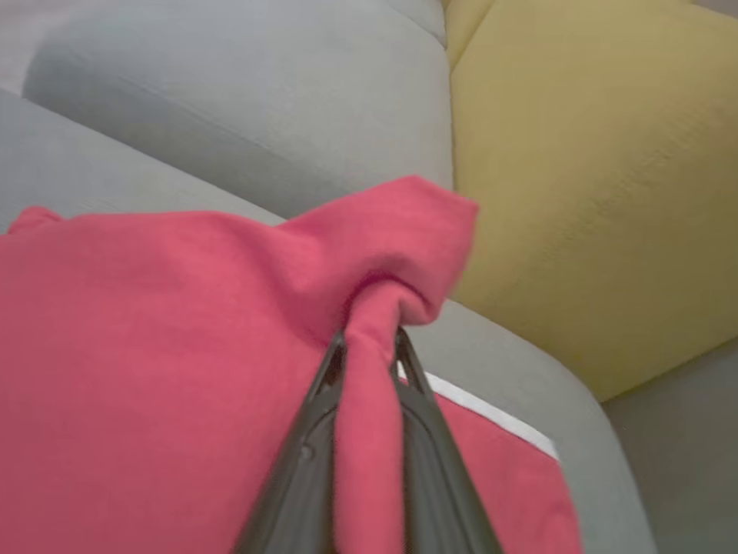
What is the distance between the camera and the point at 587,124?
44.1 centimetres

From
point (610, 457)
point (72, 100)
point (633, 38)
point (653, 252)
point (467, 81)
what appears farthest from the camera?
point (467, 81)

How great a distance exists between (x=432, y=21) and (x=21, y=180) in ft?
5.939

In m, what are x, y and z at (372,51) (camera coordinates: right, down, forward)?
(0.007, -0.479, 0.839)

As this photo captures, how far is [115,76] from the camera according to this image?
1.387 feet

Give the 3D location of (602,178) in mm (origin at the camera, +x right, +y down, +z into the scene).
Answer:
(235, -99, 388)

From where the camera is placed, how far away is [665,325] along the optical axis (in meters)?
0.421

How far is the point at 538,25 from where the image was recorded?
762 millimetres

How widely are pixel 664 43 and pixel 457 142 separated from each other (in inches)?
19.66

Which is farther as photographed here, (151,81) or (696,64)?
(151,81)

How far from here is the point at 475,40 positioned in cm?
122.9

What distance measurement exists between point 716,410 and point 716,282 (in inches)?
6.93

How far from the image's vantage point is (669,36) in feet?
1.362

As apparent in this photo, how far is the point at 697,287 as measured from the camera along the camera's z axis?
0.383m

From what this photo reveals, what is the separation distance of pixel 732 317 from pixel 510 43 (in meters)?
0.729

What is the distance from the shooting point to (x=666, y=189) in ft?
1.144

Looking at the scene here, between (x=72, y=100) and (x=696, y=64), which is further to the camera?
(x=72, y=100)
